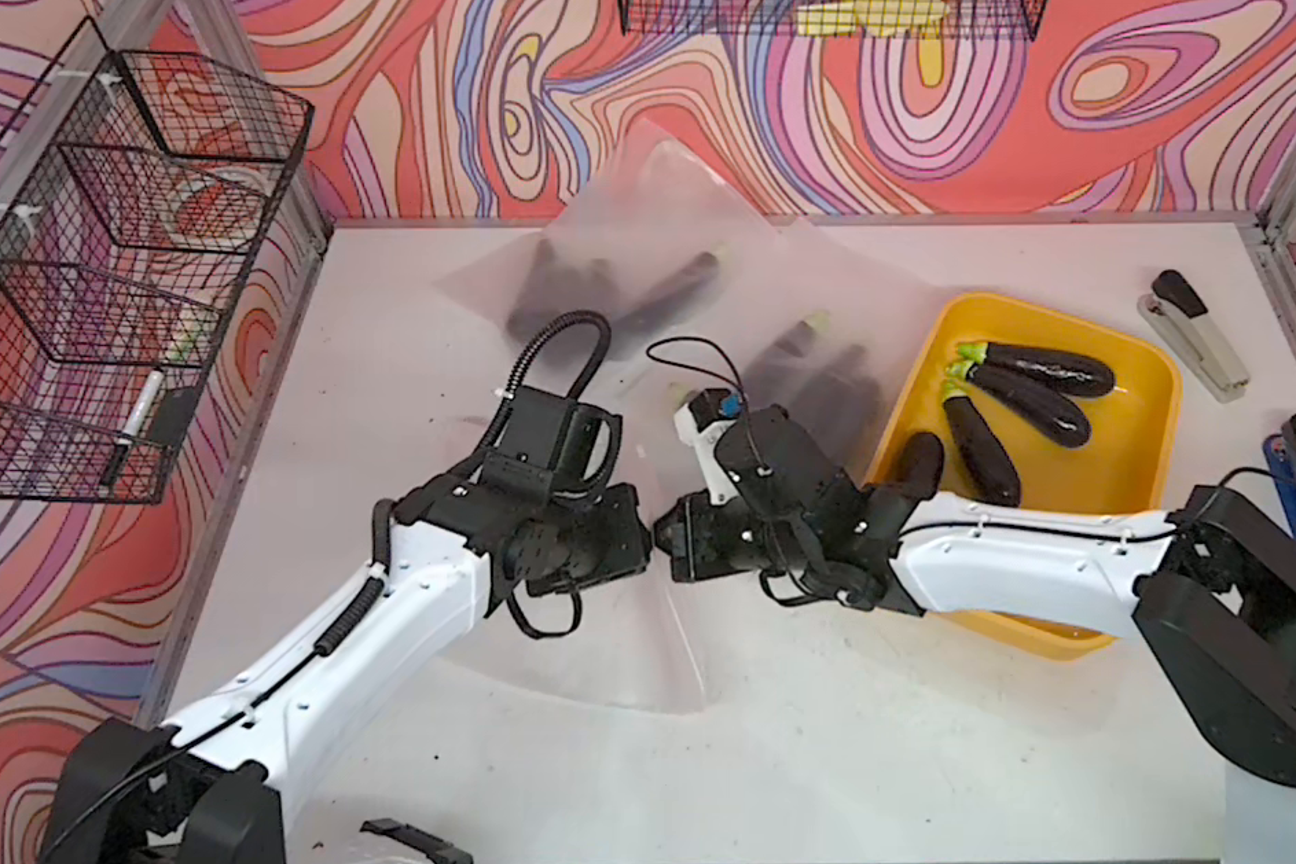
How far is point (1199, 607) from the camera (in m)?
0.484
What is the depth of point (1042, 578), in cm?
55.5
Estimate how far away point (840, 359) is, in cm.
107.9
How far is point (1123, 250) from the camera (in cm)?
121.3
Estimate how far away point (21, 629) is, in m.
0.774
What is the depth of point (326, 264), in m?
1.207
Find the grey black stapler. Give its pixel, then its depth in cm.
(1168, 308), 110.2 cm
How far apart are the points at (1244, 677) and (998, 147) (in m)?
0.802
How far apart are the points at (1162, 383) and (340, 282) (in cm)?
93.2
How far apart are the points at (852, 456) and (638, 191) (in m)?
0.414
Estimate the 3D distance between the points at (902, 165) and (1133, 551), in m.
0.751
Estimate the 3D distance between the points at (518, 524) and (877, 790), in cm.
41.8
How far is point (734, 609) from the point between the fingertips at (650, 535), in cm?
12.1
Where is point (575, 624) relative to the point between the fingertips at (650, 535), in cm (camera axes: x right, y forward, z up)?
-4.0, -14.2, -3.4
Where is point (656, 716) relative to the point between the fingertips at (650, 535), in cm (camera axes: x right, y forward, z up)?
0.5, -0.5, -15.3
